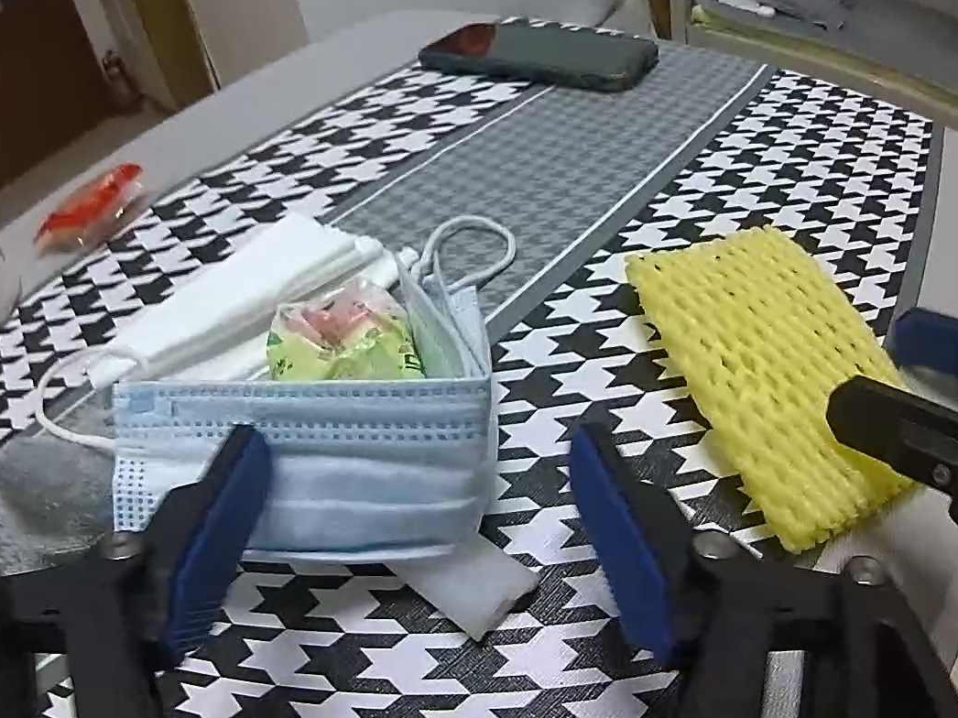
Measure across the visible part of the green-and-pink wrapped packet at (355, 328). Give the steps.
Physical size ~ 4.1 cm
Edges: (269, 330), (409, 327)
Apparent size = sqrt((409 - 269)**2 + (330 - 327)**2) = 140 px
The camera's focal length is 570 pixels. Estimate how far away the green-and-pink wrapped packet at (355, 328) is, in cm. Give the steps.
Depth = focal length * physical size / apparent size = 570 * 4.1 / 140 = 16.7 cm
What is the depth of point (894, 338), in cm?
14.5
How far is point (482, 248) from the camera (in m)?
0.229
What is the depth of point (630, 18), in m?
1.778
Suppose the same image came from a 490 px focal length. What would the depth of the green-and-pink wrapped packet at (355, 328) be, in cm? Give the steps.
Depth = focal length * physical size / apparent size = 490 * 4.1 / 140 = 14.3 cm
